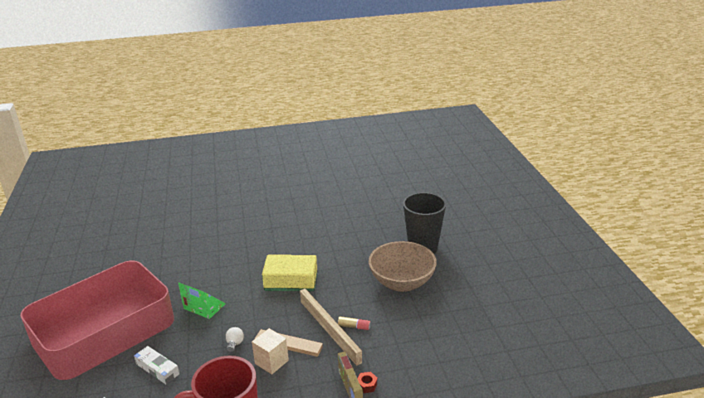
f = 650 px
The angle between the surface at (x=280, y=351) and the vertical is 0 degrees.
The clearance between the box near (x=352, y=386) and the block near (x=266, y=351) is 3.1 inches.
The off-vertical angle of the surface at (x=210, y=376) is 3 degrees.
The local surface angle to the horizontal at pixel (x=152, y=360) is 1 degree.
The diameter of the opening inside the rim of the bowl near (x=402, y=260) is 4.2 inches.
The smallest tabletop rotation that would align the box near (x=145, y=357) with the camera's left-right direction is 37 degrees.
